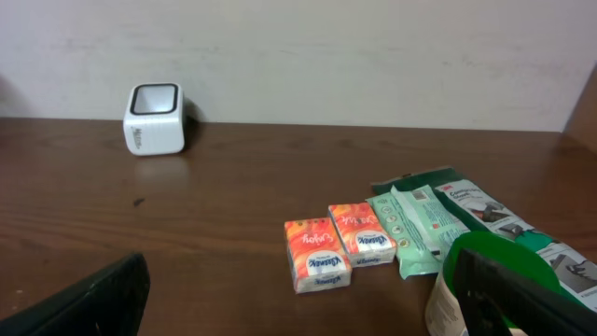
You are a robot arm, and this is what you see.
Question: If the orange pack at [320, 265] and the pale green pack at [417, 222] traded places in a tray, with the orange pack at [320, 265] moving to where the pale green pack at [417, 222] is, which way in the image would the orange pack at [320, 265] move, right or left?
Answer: right

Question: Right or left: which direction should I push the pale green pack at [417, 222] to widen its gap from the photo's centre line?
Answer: right

